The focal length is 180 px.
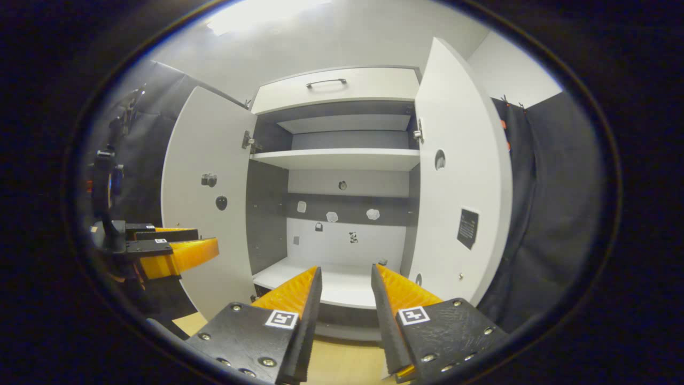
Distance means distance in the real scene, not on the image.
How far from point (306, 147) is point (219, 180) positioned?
42.3cm

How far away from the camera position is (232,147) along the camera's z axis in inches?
13.88

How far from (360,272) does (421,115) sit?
65.7 cm

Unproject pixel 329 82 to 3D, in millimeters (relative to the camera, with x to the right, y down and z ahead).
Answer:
(-37, -353, 367)

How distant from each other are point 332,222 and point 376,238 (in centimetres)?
19.8

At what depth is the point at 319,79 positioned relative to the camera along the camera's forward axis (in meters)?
0.372

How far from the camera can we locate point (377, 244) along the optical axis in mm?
664

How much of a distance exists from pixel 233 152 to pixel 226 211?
171 mm

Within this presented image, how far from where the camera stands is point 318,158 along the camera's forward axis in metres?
0.454

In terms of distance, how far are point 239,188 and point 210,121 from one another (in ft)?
0.709

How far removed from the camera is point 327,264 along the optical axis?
0.697m

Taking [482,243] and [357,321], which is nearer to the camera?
[482,243]

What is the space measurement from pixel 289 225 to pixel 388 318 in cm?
70.1

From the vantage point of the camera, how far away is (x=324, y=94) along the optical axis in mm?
370

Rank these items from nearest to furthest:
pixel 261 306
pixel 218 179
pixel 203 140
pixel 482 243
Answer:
1. pixel 261 306
2. pixel 482 243
3. pixel 203 140
4. pixel 218 179

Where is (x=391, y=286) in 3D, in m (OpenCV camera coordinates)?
(0.035, 0.073, 0.103)

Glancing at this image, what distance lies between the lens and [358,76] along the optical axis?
352mm

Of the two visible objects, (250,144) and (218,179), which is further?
(250,144)

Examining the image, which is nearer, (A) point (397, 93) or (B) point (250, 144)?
(A) point (397, 93)

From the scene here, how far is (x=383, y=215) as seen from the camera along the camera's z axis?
2.146 feet

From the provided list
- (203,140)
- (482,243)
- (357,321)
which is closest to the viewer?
(482,243)

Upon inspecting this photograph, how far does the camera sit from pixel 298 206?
27.91 inches

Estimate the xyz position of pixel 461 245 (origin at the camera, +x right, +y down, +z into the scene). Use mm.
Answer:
(145, 67, 163)
